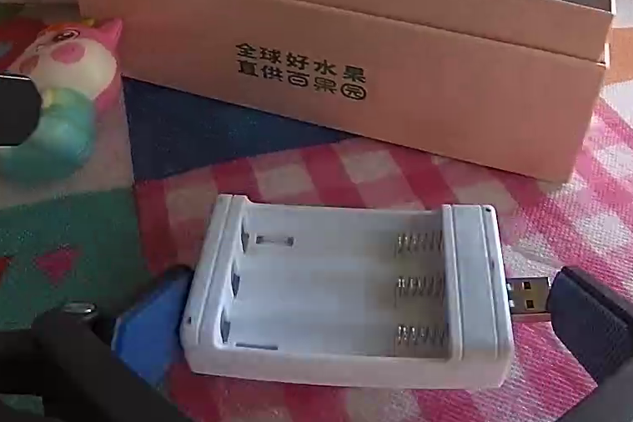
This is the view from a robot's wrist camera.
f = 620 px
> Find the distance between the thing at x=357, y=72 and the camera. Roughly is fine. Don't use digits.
twenty-two centimetres
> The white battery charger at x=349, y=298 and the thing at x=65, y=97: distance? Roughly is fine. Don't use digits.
twelve centimetres
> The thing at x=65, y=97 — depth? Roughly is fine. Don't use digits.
nineteen centimetres
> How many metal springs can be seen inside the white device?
Three
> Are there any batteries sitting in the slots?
No, the slots are empty.
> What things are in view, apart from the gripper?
White battery charger, pink box with Chinese writing, pink and teal toy figurine, patterned cloth
